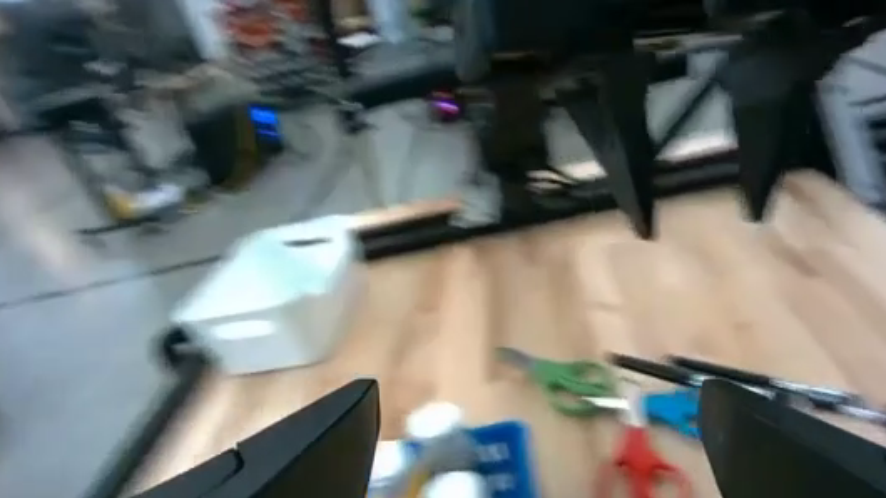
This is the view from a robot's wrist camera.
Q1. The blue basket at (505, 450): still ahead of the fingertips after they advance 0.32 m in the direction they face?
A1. nope

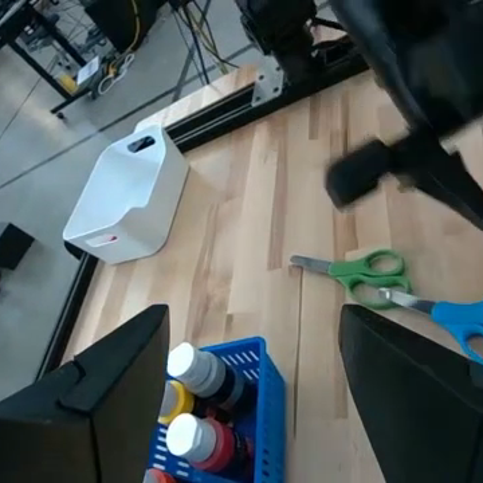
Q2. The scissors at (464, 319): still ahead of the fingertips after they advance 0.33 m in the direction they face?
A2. nope

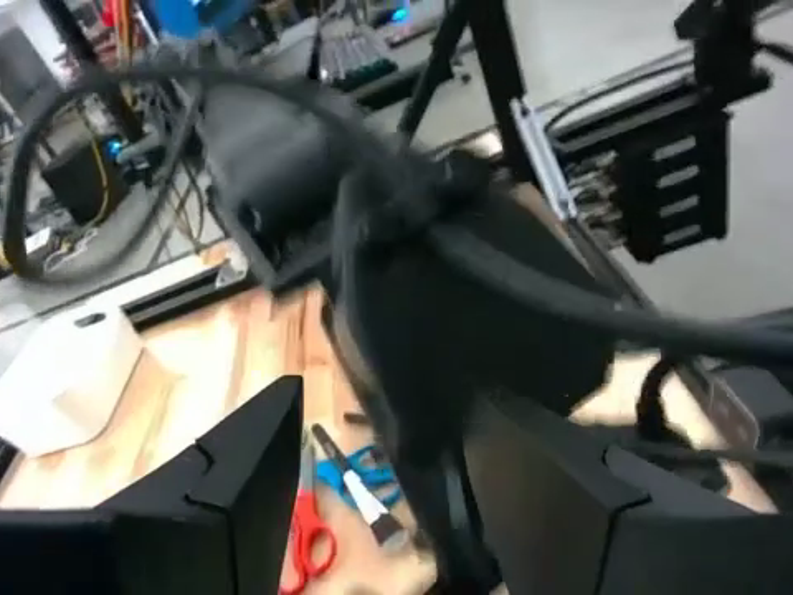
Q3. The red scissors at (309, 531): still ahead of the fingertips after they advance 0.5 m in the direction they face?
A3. nope

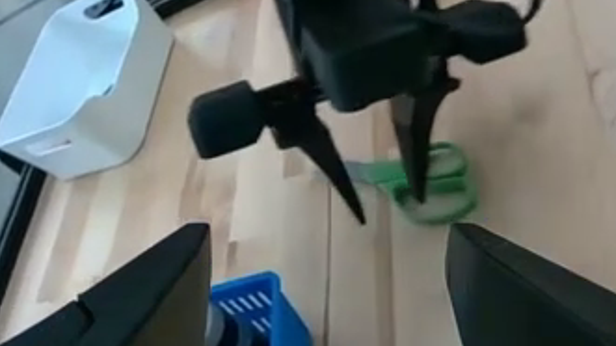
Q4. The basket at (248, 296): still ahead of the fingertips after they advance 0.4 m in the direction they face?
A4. nope

